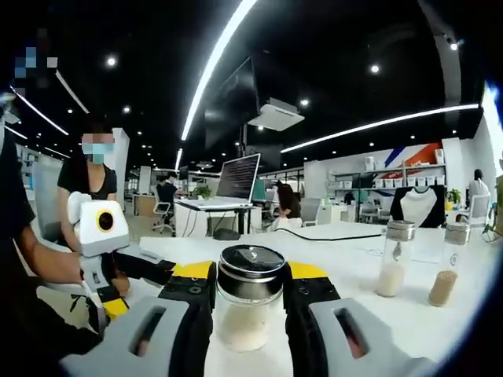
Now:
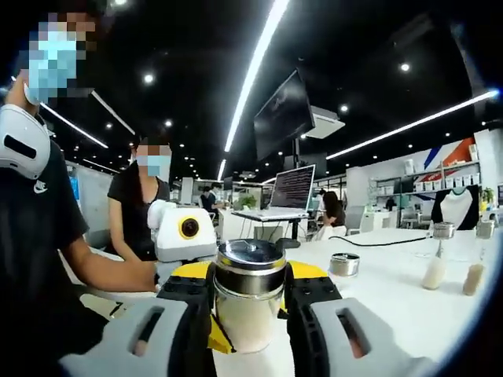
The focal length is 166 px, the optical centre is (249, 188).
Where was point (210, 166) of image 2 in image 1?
[167, 154]
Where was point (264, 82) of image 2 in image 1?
[226, 71]
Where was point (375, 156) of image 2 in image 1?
[334, 152]
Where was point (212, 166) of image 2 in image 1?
[169, 154]
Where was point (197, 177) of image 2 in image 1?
[155, 166]
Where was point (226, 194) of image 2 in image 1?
[184, 184]
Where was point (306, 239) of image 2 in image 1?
[261, 231]
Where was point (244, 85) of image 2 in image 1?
[204, 73]
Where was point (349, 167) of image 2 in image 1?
[307, 161]
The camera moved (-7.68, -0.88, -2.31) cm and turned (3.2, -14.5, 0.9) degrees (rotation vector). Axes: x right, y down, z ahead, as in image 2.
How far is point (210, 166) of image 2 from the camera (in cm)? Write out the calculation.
In image 1: (167, 154)
Lens distortion: too large to triangulate
Depth ~ 646.3 cm
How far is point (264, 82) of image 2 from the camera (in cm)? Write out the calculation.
In image 1: (226, 71)
Lens distortion: too large to triangulate
Depth ~ 250.0 cm
